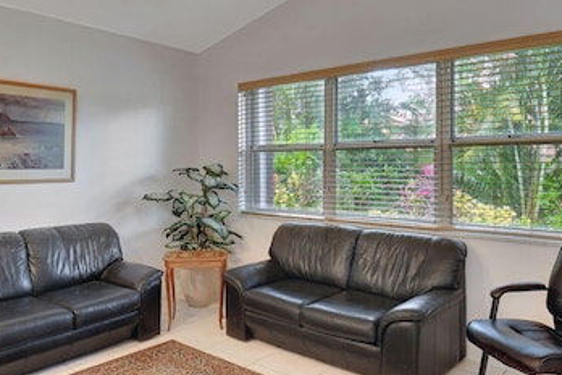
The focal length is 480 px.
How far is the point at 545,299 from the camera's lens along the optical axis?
10.3 feet

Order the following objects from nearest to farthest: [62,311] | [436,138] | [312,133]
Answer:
1. [62,311]
2. [436,138]
3. [312,133]

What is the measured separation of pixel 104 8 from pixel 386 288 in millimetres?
3177

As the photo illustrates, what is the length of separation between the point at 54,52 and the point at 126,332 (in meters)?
2.38

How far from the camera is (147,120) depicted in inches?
184

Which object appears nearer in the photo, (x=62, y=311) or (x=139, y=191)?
(x=62, y=311)

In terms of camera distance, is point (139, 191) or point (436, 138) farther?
point (139, 191)

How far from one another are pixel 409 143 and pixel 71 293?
2791 mm

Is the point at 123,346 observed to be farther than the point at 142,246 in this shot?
No

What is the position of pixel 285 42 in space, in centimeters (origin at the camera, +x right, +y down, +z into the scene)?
(2, -132, 443)

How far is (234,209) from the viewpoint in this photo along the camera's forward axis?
488cm

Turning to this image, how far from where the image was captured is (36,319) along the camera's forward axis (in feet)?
9.47

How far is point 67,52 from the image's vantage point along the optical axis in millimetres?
4000

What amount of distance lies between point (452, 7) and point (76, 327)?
11.2 ft

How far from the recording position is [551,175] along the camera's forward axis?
3.18 metres

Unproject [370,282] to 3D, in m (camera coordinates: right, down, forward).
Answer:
(0.65, 0.70, 3.57)

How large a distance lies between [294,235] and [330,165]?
698mm

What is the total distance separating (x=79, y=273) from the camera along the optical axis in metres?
3.71

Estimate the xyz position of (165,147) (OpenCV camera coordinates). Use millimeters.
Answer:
(-1196, -403, 4829)

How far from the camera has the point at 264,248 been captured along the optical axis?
4.65 meters

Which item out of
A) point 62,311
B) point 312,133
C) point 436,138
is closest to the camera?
point 62,311

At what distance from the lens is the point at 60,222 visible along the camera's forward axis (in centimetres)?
400

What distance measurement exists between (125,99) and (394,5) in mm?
2517
